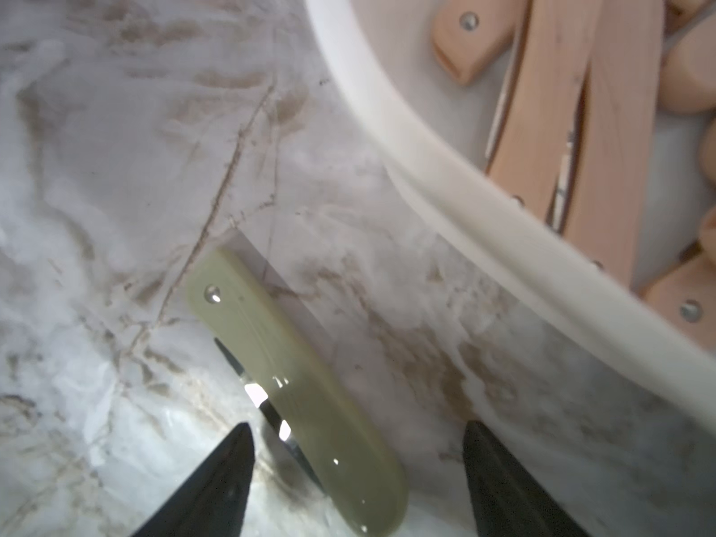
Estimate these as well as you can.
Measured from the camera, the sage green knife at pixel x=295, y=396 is 9 cm away.
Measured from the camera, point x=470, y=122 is 10 cm away.
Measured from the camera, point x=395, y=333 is 10 cm away.
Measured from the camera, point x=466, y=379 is 10 cm away.
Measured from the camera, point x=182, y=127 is 11 cm away.
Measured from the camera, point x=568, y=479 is 9 cm away.
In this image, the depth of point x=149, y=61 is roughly 11 cm.
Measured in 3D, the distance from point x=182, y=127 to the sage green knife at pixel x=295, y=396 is 10 cm.
